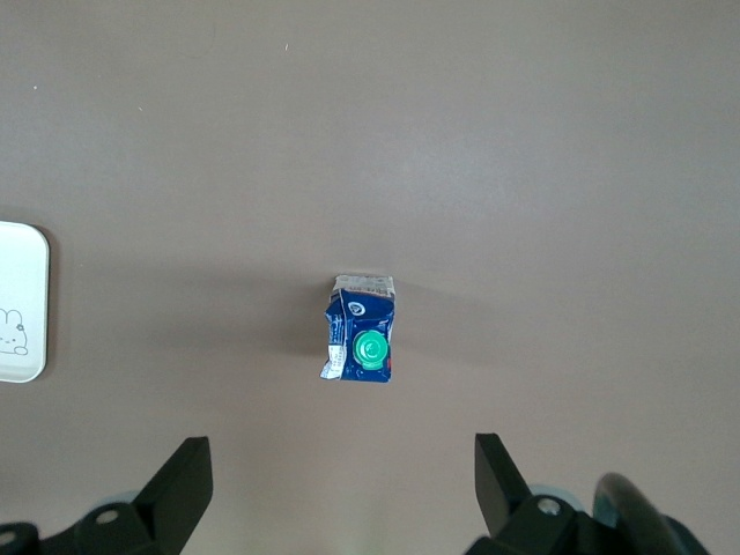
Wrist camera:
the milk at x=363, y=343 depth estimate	41.2 cm.
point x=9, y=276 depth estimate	59.5 cm.
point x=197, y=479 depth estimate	13.8 cm.
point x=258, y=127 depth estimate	57.8 cm.
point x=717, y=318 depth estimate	61.7 cm.
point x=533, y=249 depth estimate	60.2 cm.
